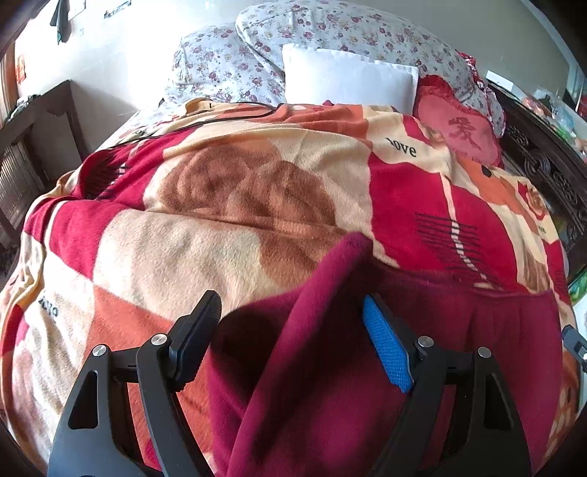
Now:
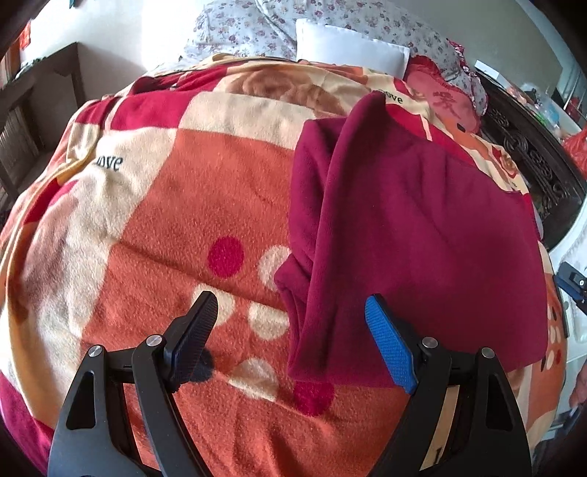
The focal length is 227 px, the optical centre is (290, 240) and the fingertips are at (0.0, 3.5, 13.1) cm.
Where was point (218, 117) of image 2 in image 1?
[125, 276]
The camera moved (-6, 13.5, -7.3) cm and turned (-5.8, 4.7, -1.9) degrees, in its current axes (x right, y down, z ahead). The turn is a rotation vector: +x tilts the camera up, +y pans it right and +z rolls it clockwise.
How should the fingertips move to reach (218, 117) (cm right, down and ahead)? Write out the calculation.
Same point in image 1: (125, 276)
Lens distortion: too large to triangulate
Estimated depth ≈ 19.8 cm
Right of the camera ≈ -7.3 cm
Down from the camera ≈ -12.5 cm
Offset = (right, down, depth) − fingertips = (-7.3, -12.5, 19.8) − (0.0, 3.5, 13.1) = (-7.3, -16.0, 6.7) cm
If I closed now, would that point be between the fingertips? no
